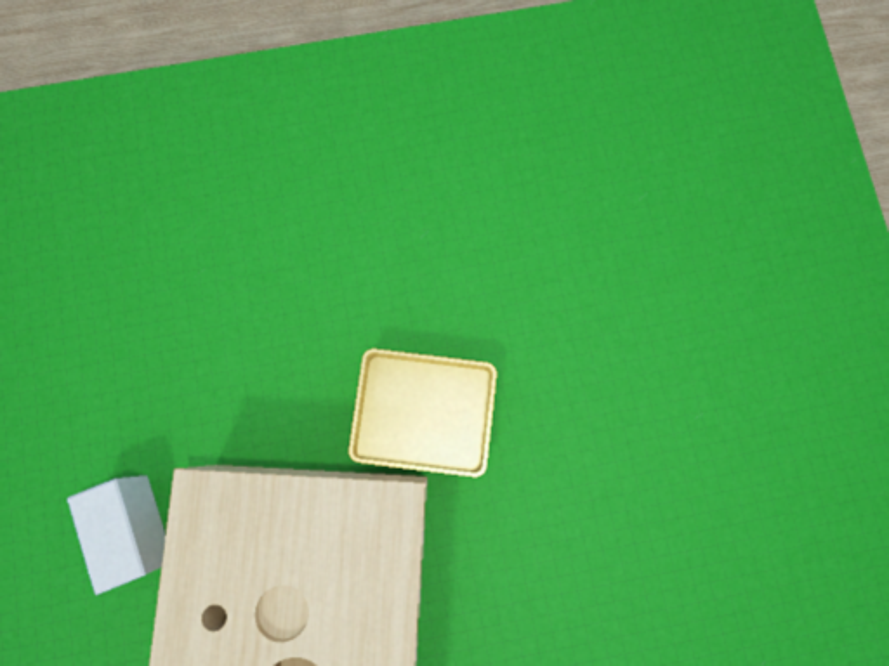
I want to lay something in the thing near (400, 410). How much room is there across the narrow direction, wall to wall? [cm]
about 7.1 cm

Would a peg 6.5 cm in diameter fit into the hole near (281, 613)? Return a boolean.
false

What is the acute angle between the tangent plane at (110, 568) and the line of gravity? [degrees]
about 90°

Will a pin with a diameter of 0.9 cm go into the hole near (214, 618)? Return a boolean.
true

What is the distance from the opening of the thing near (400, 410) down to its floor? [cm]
about 2.7 cm

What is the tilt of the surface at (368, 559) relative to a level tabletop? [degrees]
about 0°

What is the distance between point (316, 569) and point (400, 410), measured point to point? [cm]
about 12.5 cm

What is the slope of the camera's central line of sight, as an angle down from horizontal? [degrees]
about 80°

